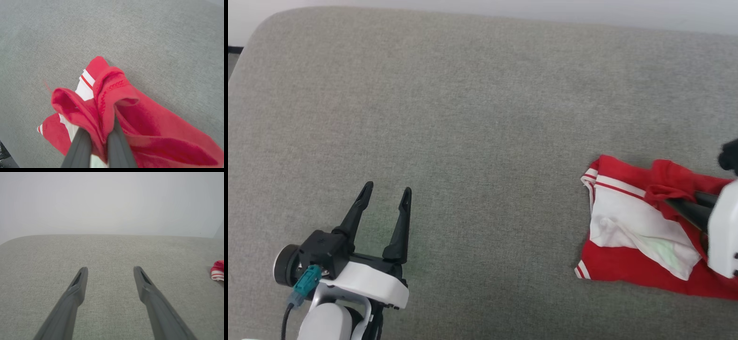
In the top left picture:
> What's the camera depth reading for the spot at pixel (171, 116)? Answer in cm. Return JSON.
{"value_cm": 15.9}
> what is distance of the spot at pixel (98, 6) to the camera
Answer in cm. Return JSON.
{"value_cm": 24.6}
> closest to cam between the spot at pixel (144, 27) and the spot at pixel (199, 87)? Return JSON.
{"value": "spot at pixel (199, 87)"}
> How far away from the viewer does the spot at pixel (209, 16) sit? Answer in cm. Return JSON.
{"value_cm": 22.7}
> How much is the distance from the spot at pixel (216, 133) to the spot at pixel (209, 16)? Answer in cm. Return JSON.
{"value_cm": 20.6}
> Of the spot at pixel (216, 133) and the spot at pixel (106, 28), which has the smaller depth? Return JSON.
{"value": "spot at pixel (216, 133)"}
